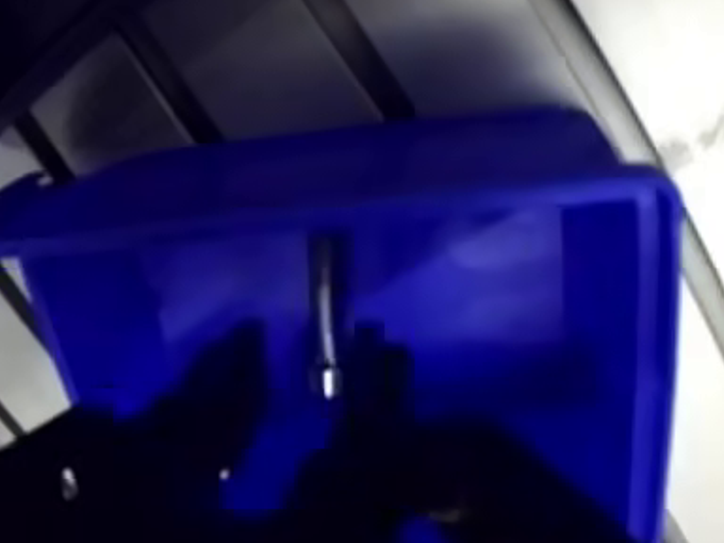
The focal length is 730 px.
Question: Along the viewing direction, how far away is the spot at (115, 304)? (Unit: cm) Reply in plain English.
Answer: I'd say 21.2 cm.

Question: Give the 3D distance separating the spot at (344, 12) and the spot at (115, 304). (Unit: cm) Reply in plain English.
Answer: Best guess: 10.9 cm.

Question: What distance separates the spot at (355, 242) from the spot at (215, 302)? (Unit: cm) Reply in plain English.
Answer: About 4.9 cm, straight-line.

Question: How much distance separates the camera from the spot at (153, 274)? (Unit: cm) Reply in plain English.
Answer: About 22.1 cm.

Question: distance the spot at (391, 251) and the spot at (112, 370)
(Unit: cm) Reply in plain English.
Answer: Roughly 9.3 cm in a straight line.

